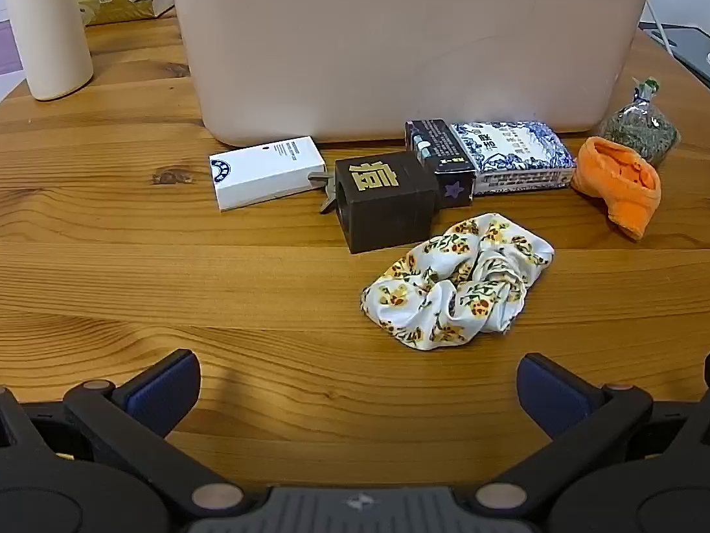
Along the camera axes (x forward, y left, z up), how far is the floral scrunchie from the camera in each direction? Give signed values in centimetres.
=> 19.8, -4.3, -1.7
